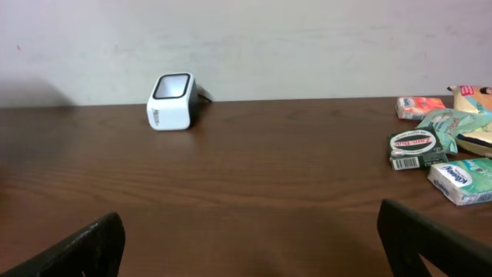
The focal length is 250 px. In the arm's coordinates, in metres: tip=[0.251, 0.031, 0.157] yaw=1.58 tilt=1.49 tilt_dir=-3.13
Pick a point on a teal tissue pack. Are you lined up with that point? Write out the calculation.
Teal tissue pack: pixel (460, 181)
Going straight down, the gripper lands: below the image
Offset right in the image ~ 0.249 m
Offset up in the image ~ 0.170 m
Image right, in the arm's axes = (cos(yaw), sin(yaw)) = (cos(1.58), sin(1.58)) = (-0.009, 1.000)
Image up, in the arm's axes = (-sin(yaw), cos(yaw)) = (-1.000, -0.009)
Move = offset right * image right + offset up * image up = 0.249 * (-0.009, 1.000) + 0.170 * (-1.000, -0.009) = (-0.172, 0.247) m
Target = tip + move = (0.251, 0.031) + (-0.172, 0.247) = (0.079, 0.278) m
Distance to move = sqrt((-0.172)**2 + 0.247**2) = 0.301 m
Lined up (within 0.02 m)? 0.301 >= 0.02, so no
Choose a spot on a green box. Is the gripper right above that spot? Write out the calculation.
Green box: pixel (413, 144)
Going straight down, the gripper lands: below the image
Offset right in the image ~ 0.233 m
Offset up in the image ~ 0.243 m
Image right, in the arm's axes = (cos(yaw), sin(yaw)) = (cos(1.58), sin(1.58)) = (-0.009, 1.000)
Image up, in the arm's axes = (-sin(yaw), cos(yaw)) = (-1.000, -0.009)
Move = offset right * image right + offset up * image up = 0.233 * (-0.009, 1.000) + 0.243 * (-1.000, -0.009) = (-0.245, 0.231) m
Target = tip + move = (0.251, 0.031) + (-0.245, 0.231) = (0.006, 0.262) m
Distance to move = sqrt((-0.245)**2 + 0.231**2) = 0.337 m
Lined up (within 0.02 m)? 0.337 >= 0.02, so no
